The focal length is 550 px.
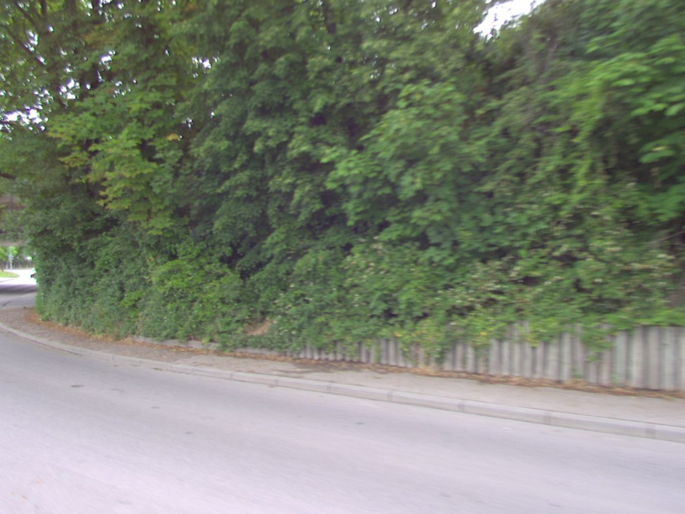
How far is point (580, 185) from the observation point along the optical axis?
7739mm

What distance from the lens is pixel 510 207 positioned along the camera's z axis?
8167 millimetres

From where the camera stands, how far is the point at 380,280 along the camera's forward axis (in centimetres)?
910

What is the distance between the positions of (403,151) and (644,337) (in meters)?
3.98

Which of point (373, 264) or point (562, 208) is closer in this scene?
point (562, 208)

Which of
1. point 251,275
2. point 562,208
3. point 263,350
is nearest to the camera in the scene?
point 562,208

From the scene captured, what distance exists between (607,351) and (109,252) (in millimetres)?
11708

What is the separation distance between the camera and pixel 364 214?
30.5ft

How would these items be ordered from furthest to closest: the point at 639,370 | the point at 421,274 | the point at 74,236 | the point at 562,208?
the point at 74,236 > the point at 421,274 > the point at 562,208 > the point at 639,370

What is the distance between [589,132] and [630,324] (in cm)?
243

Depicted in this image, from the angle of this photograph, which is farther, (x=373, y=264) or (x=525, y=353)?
(x=373, y=264)

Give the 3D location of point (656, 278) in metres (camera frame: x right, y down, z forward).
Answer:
(4.01, 0.27, 7.11)

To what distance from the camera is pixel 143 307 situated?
41.9 ft

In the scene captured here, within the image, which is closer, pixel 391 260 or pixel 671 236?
pixel 671 236

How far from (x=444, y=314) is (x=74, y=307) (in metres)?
12.4

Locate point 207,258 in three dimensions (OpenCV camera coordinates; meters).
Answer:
(-2.92, 0.04, 11.86)

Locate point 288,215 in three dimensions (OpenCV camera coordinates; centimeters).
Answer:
(-104, -77, 1067)

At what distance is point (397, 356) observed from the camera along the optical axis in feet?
29.1

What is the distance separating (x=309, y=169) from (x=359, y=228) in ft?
5.48

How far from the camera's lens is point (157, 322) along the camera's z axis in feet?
39.7

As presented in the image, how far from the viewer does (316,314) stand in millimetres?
9821

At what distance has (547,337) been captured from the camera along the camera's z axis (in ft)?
24.8

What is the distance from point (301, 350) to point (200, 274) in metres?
3.18
